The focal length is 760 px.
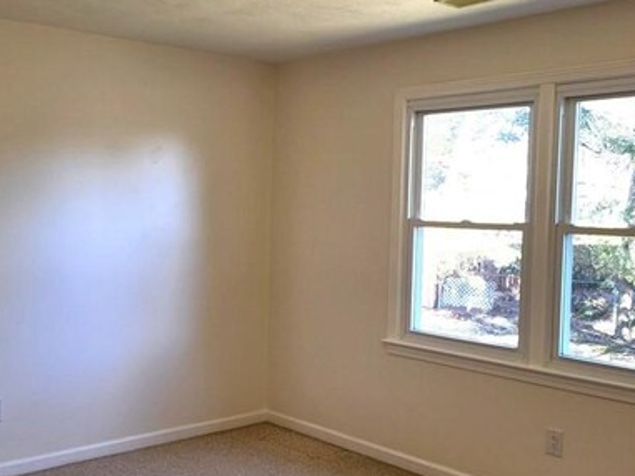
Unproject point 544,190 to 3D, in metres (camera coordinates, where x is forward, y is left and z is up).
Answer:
(3.70, -1.04, 0.22)

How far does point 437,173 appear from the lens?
421 centimetres

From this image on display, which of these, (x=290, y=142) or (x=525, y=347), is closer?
(x=525, y=347)

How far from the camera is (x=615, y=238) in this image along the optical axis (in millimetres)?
3520

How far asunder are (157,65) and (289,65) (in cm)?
91

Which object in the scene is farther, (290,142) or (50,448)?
(290,142)

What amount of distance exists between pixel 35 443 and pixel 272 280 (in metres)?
1.80

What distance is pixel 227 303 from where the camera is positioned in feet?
15.6

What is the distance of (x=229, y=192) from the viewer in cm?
474

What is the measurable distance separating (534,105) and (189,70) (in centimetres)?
195

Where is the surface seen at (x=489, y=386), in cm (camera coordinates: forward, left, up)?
(390, -84, -74)

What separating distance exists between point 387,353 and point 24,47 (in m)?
2.53

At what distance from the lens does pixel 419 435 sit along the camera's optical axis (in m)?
4.18

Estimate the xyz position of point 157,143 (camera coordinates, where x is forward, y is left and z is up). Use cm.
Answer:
(433, 92, 54)

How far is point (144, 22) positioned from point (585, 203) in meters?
2.28

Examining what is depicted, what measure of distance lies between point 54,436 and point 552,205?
2.77 meters

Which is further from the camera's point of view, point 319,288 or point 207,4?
point 319,288

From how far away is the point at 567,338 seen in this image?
3682mm

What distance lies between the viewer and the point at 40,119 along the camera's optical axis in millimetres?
3808

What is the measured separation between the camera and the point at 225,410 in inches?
188

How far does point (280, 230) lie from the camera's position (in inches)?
193
